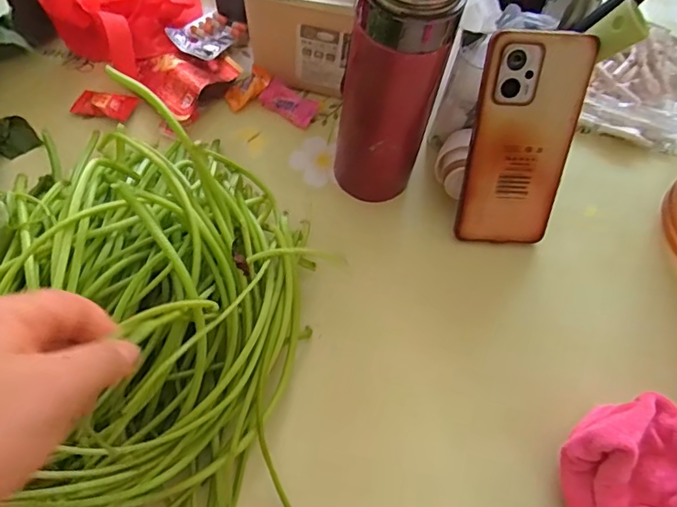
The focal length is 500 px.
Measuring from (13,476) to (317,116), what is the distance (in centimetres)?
37.4

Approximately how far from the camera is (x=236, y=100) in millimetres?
469

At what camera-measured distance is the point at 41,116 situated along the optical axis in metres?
0.451

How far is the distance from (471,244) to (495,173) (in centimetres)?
6.6

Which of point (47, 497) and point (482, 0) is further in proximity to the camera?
point (482, 0)

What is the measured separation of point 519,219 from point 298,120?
0.710 ft

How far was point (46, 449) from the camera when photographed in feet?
0.620

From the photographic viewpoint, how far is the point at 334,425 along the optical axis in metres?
0.357

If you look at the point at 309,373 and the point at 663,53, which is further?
the point at 663,53

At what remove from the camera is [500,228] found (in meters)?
0.417

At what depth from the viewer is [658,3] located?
2.036 feet

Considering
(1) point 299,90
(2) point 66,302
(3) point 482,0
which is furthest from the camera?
(1) point 299,90

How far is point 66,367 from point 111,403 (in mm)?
131

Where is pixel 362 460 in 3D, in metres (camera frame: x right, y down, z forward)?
(0.017, 0.143, 0.348)

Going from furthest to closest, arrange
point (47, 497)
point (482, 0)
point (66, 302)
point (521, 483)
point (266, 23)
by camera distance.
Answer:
point (266, 23), point (482, 0), point (521, 483), point (47, 497), point (66, 302)

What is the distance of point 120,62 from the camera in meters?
0.415

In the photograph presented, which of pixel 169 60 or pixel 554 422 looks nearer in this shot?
pixel 554 422

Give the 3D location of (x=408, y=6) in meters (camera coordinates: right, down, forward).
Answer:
(0.039, -0.138, 0.281)

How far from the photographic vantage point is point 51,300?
224 millimetres

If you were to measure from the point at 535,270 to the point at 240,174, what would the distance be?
0.837ft

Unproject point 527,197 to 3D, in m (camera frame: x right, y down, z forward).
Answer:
(0.151, -0.045, 0.402)

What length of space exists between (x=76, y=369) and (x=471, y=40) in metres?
0.361

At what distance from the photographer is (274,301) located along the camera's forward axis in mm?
352
